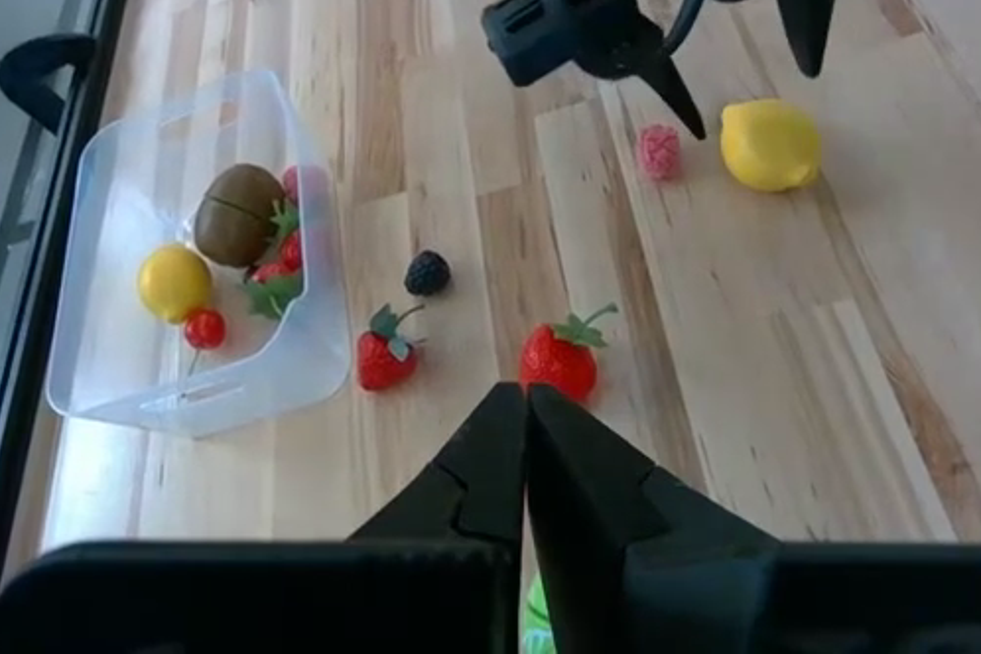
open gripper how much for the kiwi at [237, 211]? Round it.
5 cm
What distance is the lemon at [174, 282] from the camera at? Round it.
38 cm
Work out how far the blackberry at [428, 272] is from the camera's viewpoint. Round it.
35 cm
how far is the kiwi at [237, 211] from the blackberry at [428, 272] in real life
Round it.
13 cm
